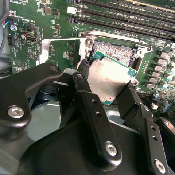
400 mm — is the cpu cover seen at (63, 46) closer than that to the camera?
yes
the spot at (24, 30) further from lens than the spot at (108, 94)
yes
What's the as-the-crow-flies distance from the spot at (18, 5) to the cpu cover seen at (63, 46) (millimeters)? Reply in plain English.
The straight-line distance between the spot at (18, 5) and the cpu cover seen at (63, 46) is 69 mm.
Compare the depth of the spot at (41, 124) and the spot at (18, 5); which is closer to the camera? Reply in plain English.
Measured from the camera, the closer of the spot at (41, 124) and the spot at (18, 5) is the spot at (18, 5).
